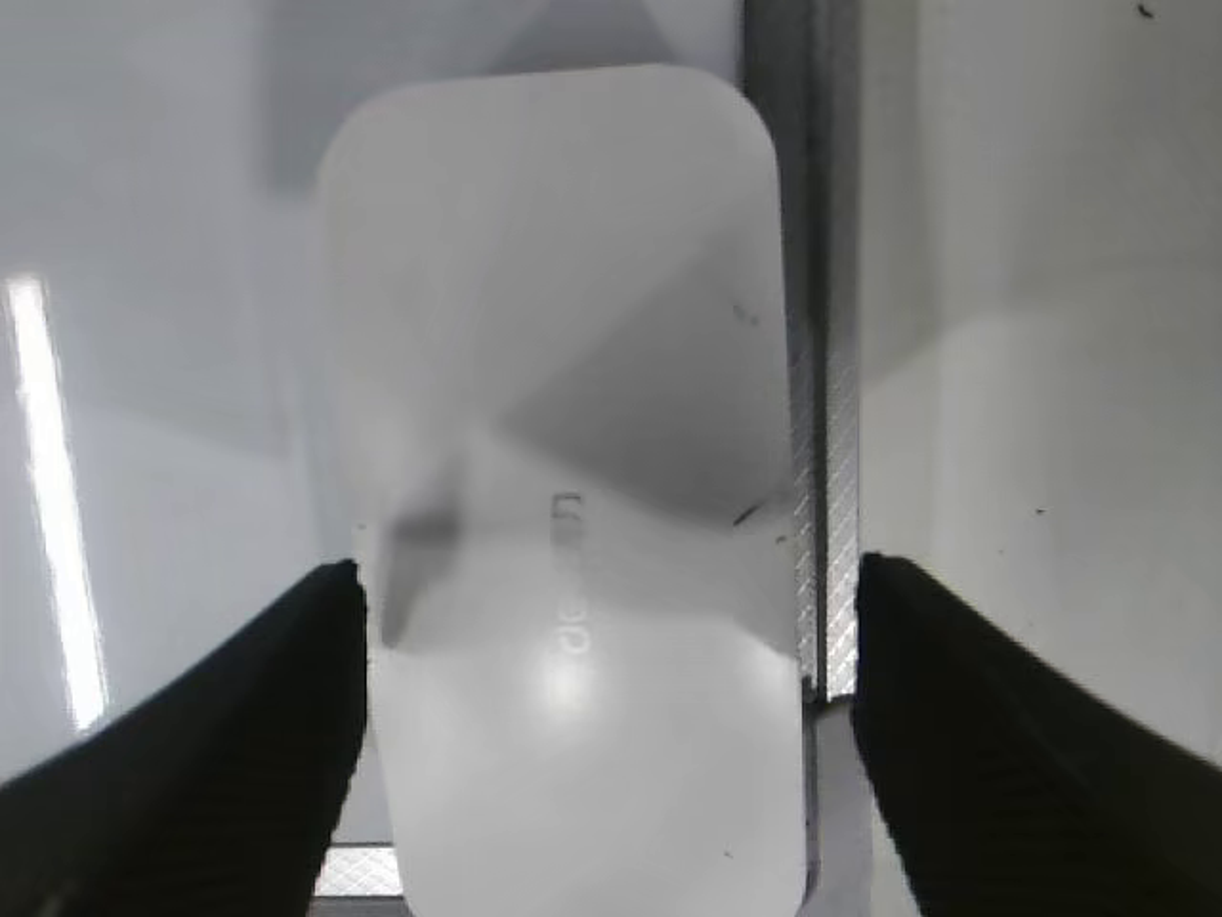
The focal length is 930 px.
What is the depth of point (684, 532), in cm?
12.5
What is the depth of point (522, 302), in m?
0.123
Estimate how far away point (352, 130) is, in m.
0.126
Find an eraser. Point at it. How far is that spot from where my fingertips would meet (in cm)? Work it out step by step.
Where the fingertips would meet: pixel (606, 620), depth ≈ 12.1 cm
Eraser: pixel (575, 478), depth ≈ 12.4 cm
Ahead = object depth - fingertip depth = 12.4 - 12.1 = 0.3 cm
Right of the fingertips ≈ -0.4 cm
Down from the fingertips ≈ -1.8 cm
Distance = sqrt(ahead^2 + right^2 + down^2) = sqrt(0.3^2 + (-0.4)^2 + (-1.8)^2) = 1.9 cm
